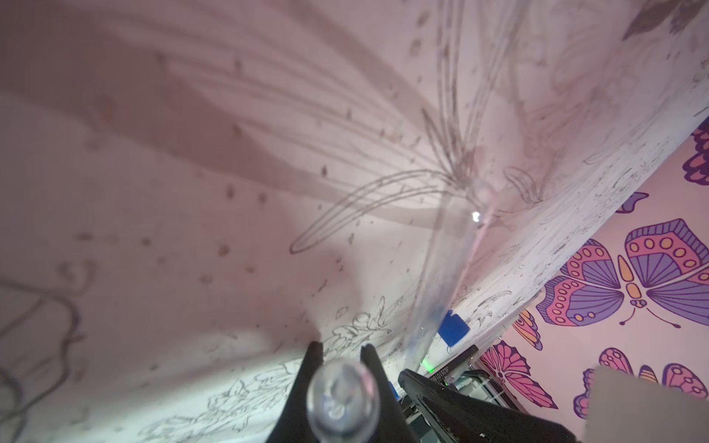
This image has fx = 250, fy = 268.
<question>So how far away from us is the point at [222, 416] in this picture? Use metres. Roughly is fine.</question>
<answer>~0.09 metres</answer>
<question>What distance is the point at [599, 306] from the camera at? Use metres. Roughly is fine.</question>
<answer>~0.43 metres</answer>
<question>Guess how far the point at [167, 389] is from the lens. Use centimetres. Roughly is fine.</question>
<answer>~6 centimetres</answer>
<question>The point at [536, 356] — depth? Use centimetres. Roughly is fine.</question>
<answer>~55 centimetres</answer>
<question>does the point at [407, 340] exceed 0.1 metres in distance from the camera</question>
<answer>yes</answer>
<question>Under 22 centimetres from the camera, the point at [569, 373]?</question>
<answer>no</answer>
